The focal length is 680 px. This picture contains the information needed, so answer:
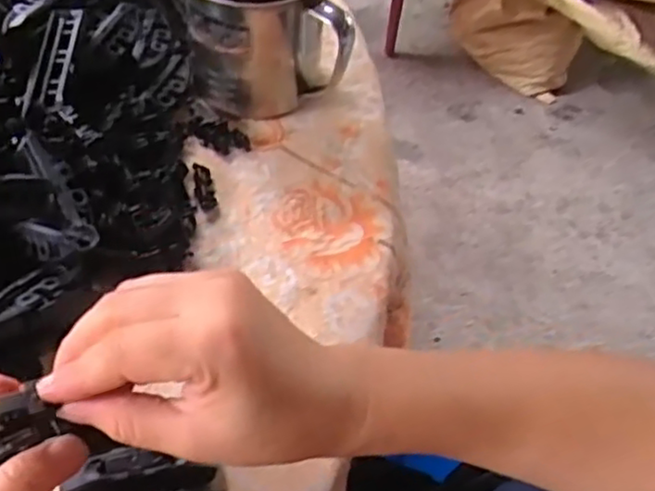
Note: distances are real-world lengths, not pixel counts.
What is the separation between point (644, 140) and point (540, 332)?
34.9cm

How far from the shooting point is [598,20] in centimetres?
112.8

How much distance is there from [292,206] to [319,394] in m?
0.18

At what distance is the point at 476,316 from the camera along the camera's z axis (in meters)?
1.18

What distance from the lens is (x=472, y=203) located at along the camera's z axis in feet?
4.05

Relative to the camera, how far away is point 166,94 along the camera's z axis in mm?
445

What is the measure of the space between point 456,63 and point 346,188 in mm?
1007

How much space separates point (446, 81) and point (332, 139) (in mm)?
965

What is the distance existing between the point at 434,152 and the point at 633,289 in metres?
0.43

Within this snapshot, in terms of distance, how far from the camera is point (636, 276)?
117.0 cm

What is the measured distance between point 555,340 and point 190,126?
877 millimetres

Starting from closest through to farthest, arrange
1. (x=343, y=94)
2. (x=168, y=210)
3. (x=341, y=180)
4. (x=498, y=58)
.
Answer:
(x=168, y=210) < (x=341, y=180) < (x=343, y=94) < (x=498, y=58)

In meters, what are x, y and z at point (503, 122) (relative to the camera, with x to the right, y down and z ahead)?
(0.322, -0.223, 1.298)

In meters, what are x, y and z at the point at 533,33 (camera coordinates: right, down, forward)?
(0.351, -0.361, 1.231)

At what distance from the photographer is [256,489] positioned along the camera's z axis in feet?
1.05

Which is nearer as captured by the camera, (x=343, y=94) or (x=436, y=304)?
(x=343, y=94)

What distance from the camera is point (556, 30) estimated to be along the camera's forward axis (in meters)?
1.20

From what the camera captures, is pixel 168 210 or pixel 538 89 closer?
pixel 168 210

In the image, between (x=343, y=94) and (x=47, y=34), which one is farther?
(x=343, y=94)

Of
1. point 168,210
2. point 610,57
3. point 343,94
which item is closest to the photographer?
point 168,210

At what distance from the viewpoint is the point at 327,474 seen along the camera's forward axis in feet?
1.06

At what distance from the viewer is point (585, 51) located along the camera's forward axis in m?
1.20

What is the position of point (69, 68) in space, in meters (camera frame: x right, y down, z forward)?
(-0.152, -0.104, 0.402)
